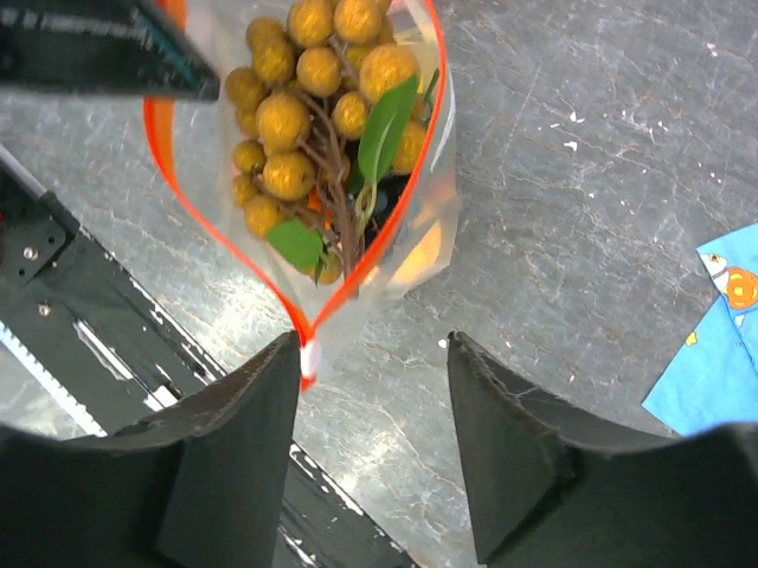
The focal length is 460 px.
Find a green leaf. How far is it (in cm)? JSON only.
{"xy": [391, 115], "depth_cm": 19.4}
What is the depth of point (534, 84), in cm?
39.8
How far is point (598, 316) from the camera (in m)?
0.385
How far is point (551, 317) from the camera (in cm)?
38.8
